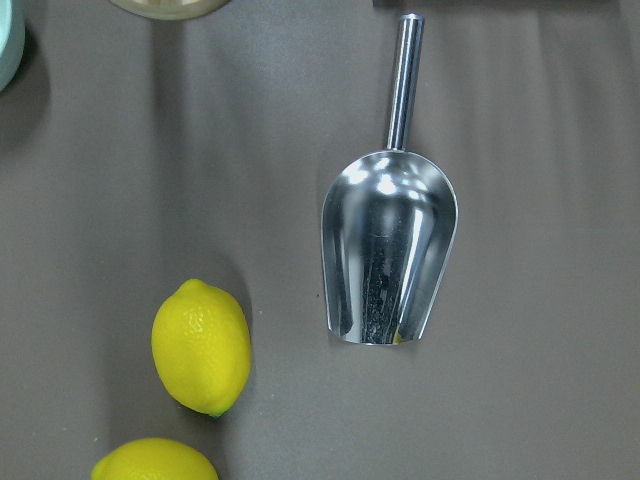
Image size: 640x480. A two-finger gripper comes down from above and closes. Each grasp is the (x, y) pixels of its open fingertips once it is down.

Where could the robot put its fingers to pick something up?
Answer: [[160, 298], [251, 390]]

